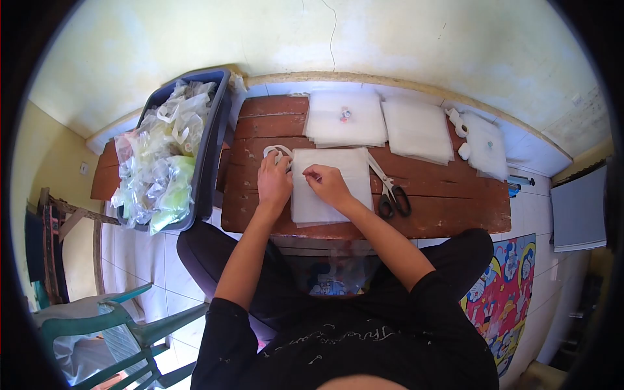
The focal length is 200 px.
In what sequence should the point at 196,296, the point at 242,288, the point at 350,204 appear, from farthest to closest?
1. the point at 196,296
2. the point at 350,204
3. the point at 242,288

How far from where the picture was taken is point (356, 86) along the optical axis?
21.35 inches

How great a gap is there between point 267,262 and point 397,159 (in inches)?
21.08

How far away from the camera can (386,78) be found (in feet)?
1.687

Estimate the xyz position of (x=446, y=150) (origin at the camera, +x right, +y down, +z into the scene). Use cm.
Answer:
(40.3, -16.0, 50.1)

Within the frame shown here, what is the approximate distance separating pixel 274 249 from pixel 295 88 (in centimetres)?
58.3

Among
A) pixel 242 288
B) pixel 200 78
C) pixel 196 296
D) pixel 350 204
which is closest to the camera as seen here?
pixel 242 288

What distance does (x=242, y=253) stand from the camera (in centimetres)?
35.0

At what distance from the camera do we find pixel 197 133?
40.3cm

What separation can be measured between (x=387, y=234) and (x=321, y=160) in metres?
0.261

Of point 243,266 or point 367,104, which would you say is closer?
point 243,266

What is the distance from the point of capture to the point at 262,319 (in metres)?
0.390

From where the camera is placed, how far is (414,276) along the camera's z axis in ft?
1.094

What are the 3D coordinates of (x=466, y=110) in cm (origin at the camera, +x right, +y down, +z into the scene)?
(55.5, -33.6, 51.1)

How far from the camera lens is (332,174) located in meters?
0.426

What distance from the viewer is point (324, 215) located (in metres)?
0.496

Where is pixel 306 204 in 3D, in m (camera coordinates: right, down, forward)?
(-0.022, 0.005, 0.503)

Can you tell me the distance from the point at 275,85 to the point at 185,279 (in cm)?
92.1

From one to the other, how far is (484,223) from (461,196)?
0.451 feet

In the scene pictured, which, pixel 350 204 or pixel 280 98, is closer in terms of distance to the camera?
pixel 350 204

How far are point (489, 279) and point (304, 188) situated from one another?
41.85 inches

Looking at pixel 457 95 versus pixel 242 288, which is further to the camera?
pixel 457 95

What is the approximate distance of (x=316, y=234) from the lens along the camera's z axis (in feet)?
1.621
